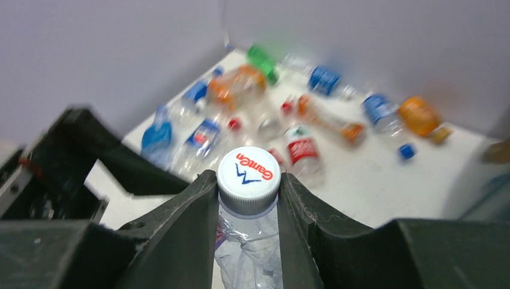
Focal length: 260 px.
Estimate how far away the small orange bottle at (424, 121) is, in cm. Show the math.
Physical size: about 12.0 cm
Opposite edges: (404, 101), (443, 141)
Size in pixels = sqrt((443 - 404)^2 + (141 - 101)^2) = 56 px
Depth = focal length * physical size / size in pixels = 260 * 12.0 / 56 = 55.7 cm
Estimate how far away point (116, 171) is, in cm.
23.4
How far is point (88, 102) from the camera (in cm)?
64.2
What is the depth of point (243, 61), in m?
0.874
